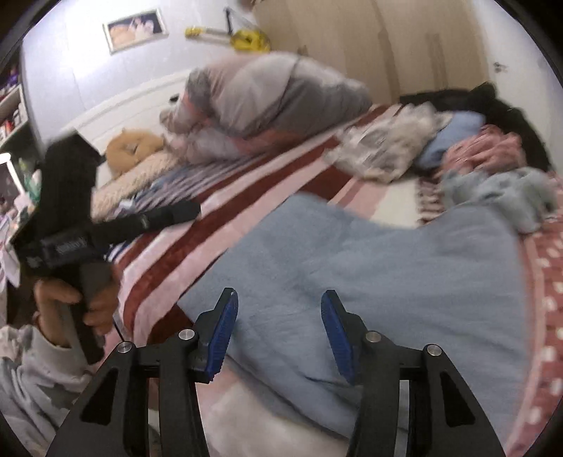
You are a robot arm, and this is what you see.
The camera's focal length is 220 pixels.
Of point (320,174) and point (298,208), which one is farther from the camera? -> Point (320,174).
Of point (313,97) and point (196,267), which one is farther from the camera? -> Point (313,97).
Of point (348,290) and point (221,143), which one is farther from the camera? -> Point (221,143).
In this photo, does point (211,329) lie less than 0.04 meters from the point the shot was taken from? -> No.
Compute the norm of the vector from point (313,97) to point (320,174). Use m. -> 0.340 meters.
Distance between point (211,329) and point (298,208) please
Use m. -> 0.207 meters.
